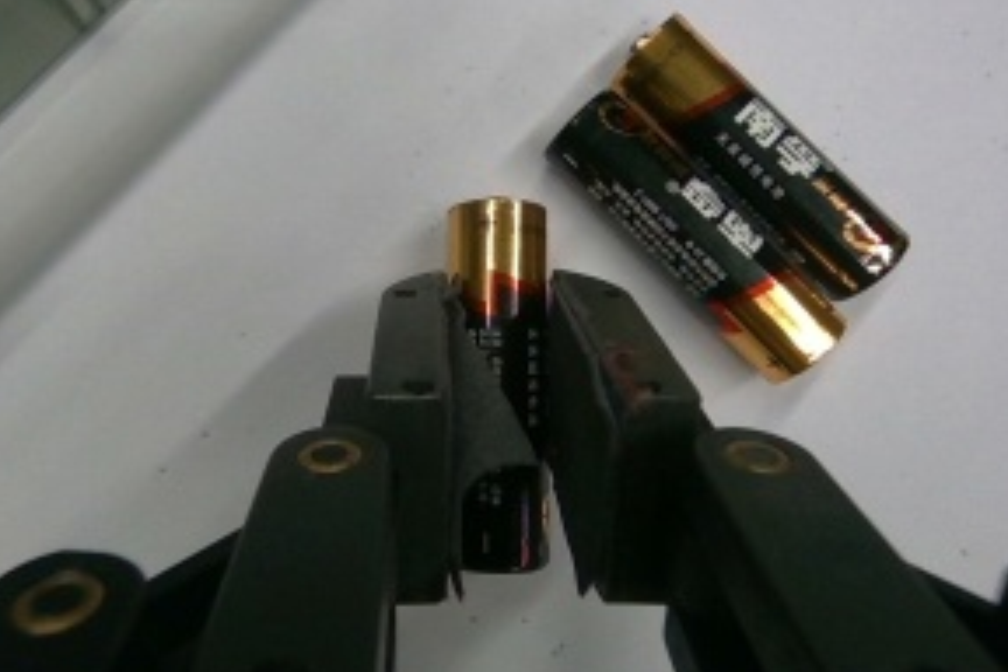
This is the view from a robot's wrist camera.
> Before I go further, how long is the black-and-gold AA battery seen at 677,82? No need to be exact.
I make the black-and-gold AA battery seen at 677,82 about 5cm.
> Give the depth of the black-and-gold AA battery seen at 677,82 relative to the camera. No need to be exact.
11cm from the camera.
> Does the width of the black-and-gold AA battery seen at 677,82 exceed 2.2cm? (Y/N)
N.
